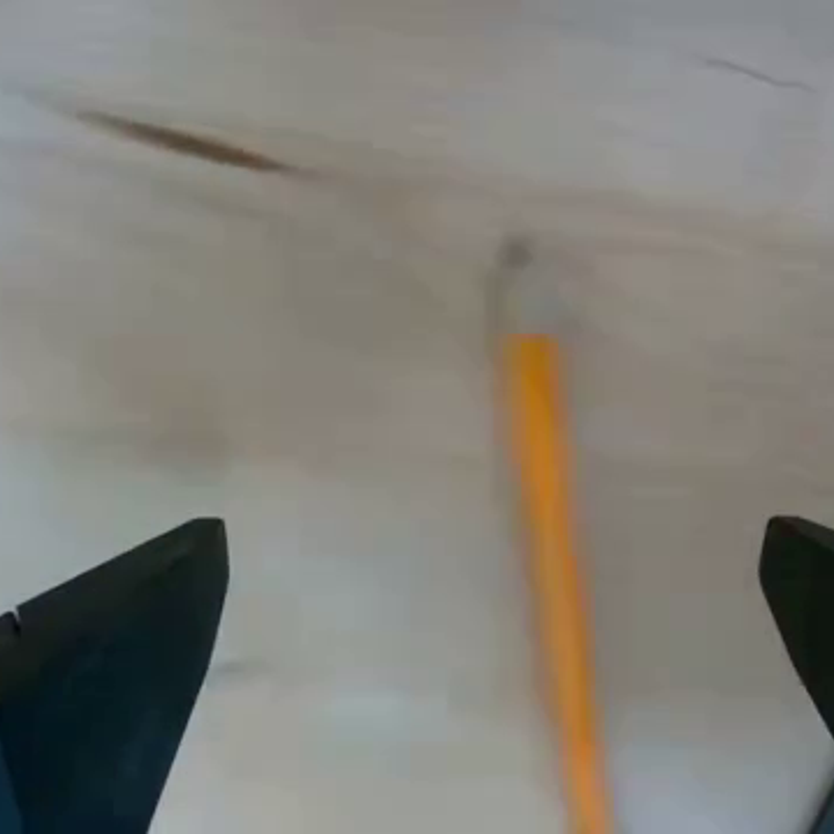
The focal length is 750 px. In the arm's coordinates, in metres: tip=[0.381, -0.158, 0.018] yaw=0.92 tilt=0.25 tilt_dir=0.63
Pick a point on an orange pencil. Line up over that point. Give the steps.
Orange pencil: pixel (531, 346)
Spot straight below the gripper: (448, 492)
Gap right in the image ≈ 0.013 m
Gap up in the image ≈ 0.025 m
Image right, in the arm's axes = (cos(yaw), sin(yaw)) = (cos(0.92), sin(0.92)) = (0.606, 0.796)
Image up, in the arm's axes = (-sin(yaw), cos(yaw)) = (-0.796, 0.606)
Move = gap right · image right + gap up · image up = 0.013 · (0.606, 0.796) + 0.025 · (-0.796, 0.606) = (-0.012, 0.025) m
Target = tip + move = (0.381, -0.158) + (-0.012, 0.025) = (0.369, -0.133) m
Length of the move = √((-0.012)² + 0.025²) = 0.028 m
Lined up to begin with (within 0.02 m)? 0.028 ≥ 0.02, so no
